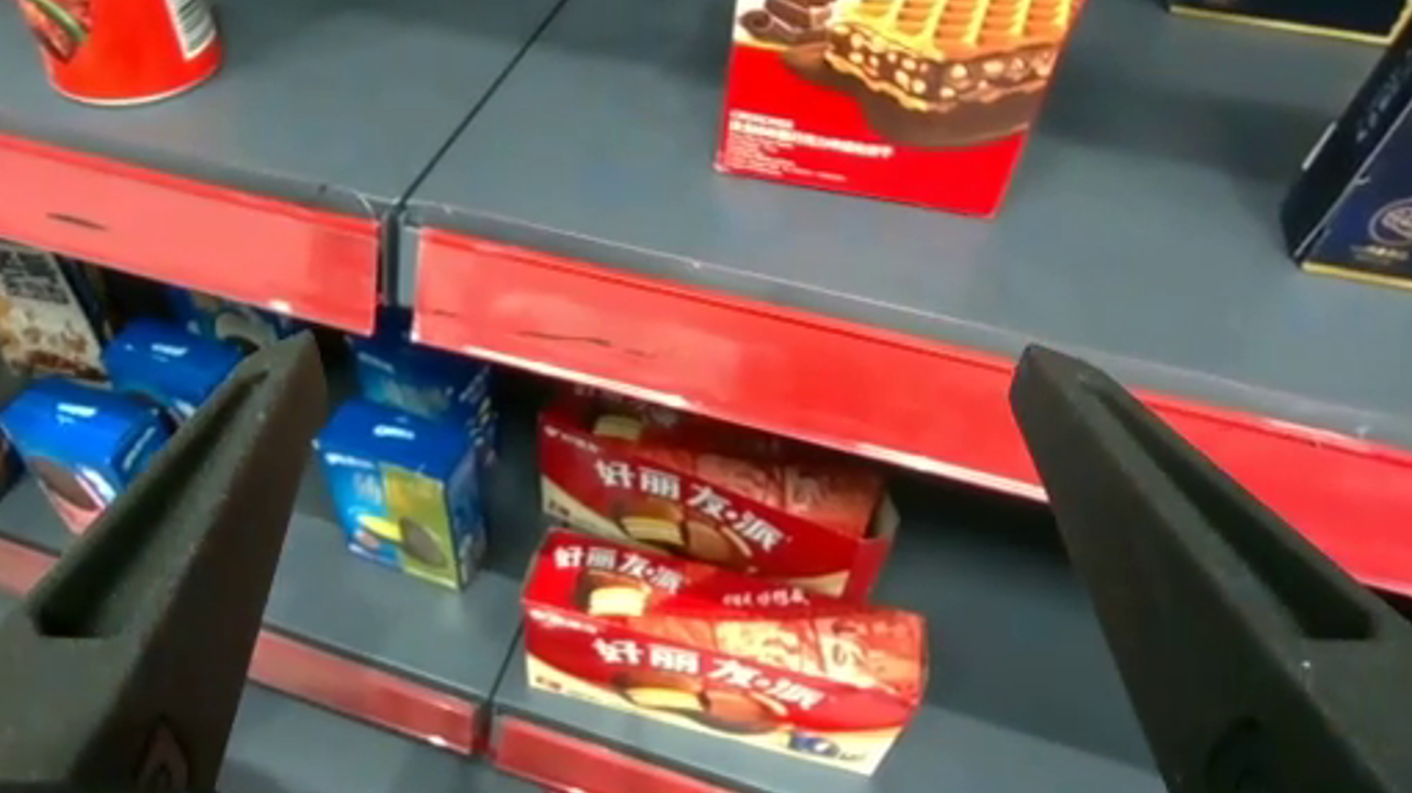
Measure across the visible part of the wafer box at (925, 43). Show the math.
True size ≈ 9.8 cm
Opposite edges: (734, 23), (1056, 58)
Size in pixels = √((1056 - 734)² + (58 - 23)²) = 324 px
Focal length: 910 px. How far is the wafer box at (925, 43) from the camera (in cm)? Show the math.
Distance from the camera = focal length · true size / size in pixels = 910 · 9.8 / 324 = 27.5 cm
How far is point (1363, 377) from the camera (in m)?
0.264
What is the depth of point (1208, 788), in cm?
8.3
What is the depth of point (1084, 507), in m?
0.105
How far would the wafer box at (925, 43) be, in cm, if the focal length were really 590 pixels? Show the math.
Distance from the camera = focal length · true size / size in pixels = 590 · 9.8 / 324 = 17.8 cm
